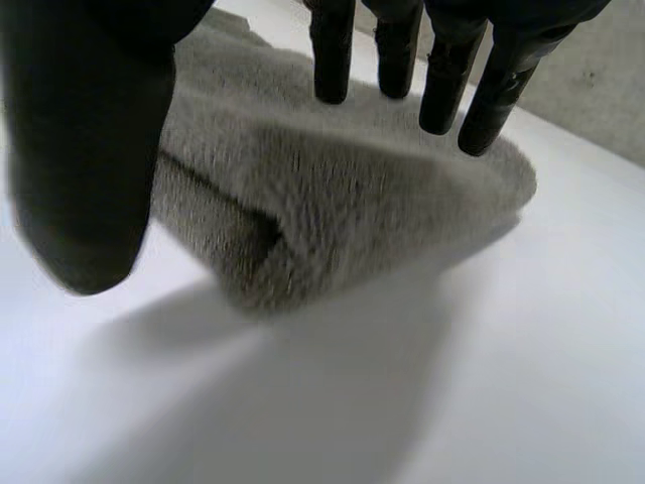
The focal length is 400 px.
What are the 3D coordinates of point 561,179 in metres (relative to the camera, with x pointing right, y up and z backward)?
(0.268, 0.065, -0.434)

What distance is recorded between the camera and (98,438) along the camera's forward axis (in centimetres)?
16.0

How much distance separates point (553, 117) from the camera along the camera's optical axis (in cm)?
59.1

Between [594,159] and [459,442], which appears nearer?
[459,442]

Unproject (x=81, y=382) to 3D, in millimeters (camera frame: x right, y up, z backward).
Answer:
(-105, -64, -174)

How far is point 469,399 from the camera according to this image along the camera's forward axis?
211mm

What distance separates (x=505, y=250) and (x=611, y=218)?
0.546 ft

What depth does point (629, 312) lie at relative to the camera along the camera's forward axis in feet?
0.945

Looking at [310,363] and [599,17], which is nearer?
[310,363]

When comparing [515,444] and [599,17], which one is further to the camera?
[599,17]

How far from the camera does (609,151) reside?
557 millimetres

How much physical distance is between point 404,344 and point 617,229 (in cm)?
28.6

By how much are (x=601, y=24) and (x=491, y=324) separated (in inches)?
20.15

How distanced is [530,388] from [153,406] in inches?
7.89

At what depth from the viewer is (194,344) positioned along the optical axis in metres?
0.198

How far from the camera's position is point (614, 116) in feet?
1.797

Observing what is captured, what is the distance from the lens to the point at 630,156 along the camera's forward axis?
1.802 feet
